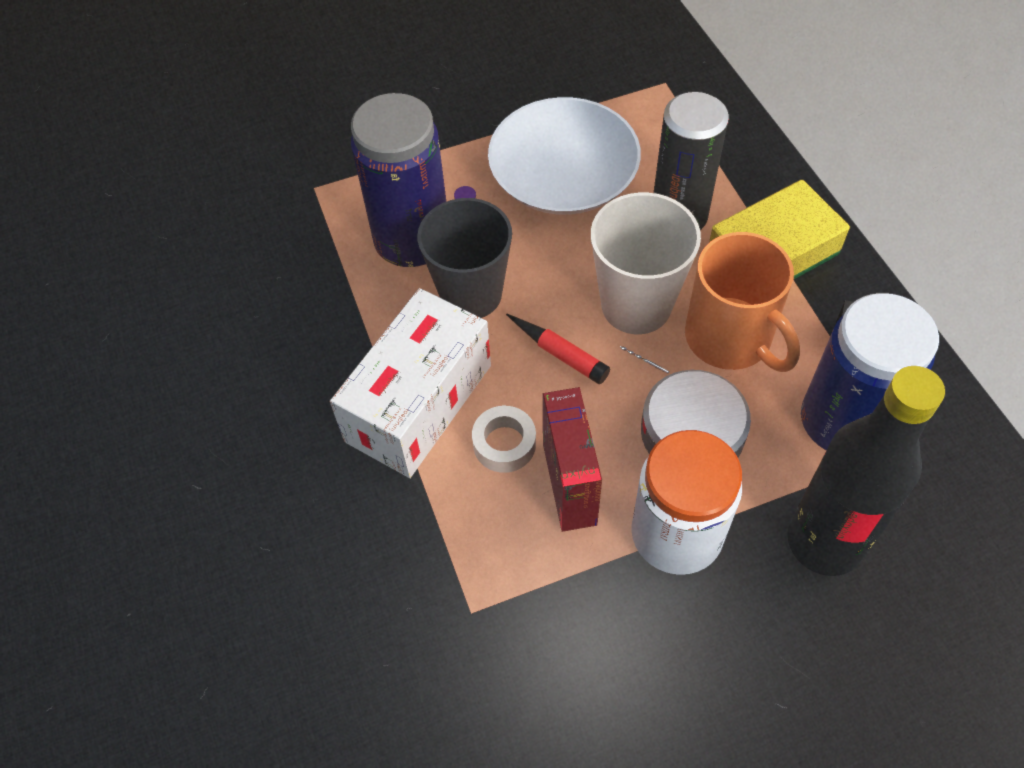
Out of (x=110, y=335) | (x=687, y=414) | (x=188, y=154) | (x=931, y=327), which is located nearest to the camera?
(x=931, y=327)

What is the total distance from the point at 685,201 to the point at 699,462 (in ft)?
0.954

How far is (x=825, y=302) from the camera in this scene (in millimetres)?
917

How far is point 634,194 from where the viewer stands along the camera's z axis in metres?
0.858

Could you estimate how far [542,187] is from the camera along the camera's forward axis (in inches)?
38.94

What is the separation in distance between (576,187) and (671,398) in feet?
0.857

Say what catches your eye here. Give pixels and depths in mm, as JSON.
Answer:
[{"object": "jar", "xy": [397, 172], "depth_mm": 835}, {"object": "cup", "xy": [467, 246], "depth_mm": 919}]

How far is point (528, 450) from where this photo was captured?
2.721ft

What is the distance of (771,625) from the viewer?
0.771 meters

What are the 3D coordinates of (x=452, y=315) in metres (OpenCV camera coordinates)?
(-0.048, -0.055, 0.837)

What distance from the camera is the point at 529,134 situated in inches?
39.65

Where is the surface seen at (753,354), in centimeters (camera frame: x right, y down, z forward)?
(20.2, -2.5, 86.9)

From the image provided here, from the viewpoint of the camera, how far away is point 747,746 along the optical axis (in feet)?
2.387

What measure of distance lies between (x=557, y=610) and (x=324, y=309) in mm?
345

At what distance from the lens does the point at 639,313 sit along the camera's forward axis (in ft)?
2.850

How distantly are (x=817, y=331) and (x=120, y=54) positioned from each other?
2.542 feet

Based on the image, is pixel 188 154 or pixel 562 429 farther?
pixel 188 154

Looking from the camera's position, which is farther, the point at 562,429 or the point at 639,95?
the point at 639,95
